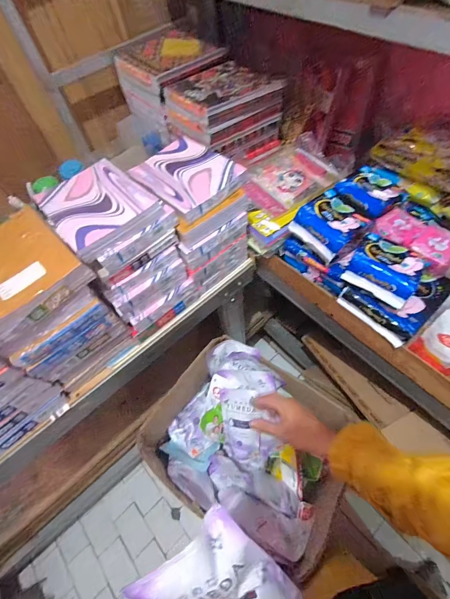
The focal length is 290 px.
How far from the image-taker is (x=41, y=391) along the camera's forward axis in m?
0.532

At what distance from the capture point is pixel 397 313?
1.839ft

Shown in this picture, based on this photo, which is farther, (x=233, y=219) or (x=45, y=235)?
(x=233, y=219)

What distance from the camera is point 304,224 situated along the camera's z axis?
623mm

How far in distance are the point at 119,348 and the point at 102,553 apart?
0.983 m

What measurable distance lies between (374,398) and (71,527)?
119.2 centimetres

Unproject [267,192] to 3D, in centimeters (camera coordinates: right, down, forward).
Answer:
(10.6, -26.9, 72.4)

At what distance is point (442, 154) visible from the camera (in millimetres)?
619

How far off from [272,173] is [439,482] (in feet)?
2.320

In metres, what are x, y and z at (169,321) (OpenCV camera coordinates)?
(-0.127, 0.050, 0.661)

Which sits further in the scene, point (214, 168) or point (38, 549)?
point (38, 549)

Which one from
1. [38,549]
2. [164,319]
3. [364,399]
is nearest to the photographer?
[164,319]

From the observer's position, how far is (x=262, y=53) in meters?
0.750

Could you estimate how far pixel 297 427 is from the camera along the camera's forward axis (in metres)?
0.450

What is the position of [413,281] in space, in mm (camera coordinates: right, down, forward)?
(328, -32, 502)

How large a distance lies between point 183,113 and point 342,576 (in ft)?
3.120

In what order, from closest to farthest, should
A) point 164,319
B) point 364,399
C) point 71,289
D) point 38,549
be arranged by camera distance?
point 71,289
point 164,319
point 364,399
point 38,549

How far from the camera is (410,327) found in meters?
0.540

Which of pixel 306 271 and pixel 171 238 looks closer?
pixel 171 238

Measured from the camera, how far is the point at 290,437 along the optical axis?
17.82 inches

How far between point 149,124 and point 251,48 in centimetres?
33.3

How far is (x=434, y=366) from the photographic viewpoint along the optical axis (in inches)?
21.00

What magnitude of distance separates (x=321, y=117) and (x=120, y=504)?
4.959 ft
